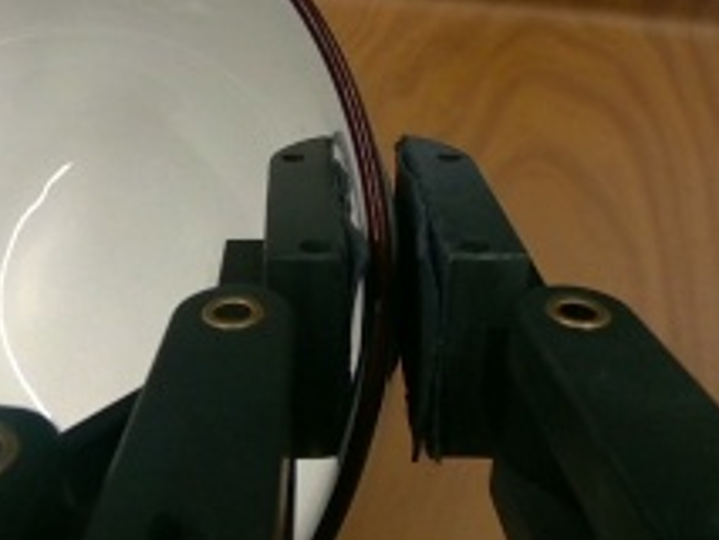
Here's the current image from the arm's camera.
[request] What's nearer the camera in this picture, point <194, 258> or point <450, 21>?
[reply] point <194, 258>
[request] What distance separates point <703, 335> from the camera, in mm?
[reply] 244
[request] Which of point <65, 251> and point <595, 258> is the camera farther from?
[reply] point <595, 258>
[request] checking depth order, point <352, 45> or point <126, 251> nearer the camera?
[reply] point <126, 251>
